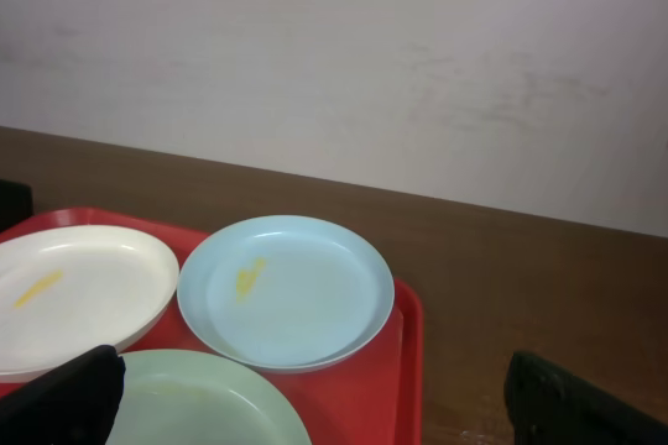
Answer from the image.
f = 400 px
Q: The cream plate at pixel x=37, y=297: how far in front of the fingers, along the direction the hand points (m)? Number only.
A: 0.207
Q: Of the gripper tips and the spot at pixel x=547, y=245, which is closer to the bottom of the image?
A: the gripper tips
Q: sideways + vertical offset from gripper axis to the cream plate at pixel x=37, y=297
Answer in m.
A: 0.234 to the left, then 0.128 down
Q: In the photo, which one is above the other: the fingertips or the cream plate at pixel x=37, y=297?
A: the cream plate at pixel x=37, y=297
